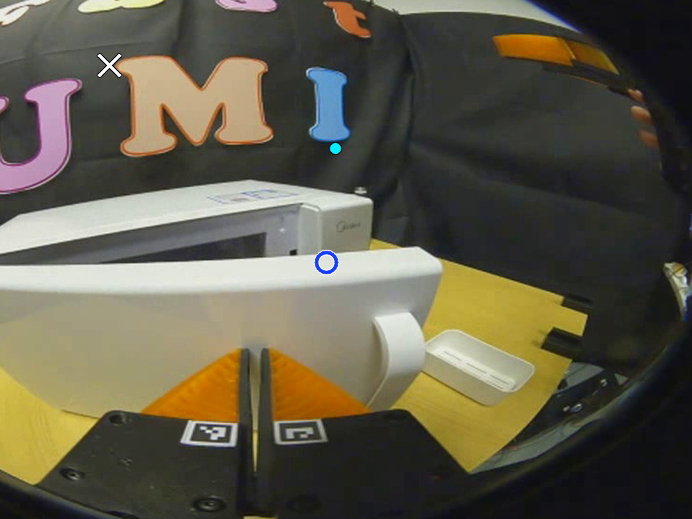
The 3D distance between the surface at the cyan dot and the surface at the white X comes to 67 centimetres.
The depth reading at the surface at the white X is 34 centimetres.
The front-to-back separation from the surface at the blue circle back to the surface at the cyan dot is 71 centimetres.
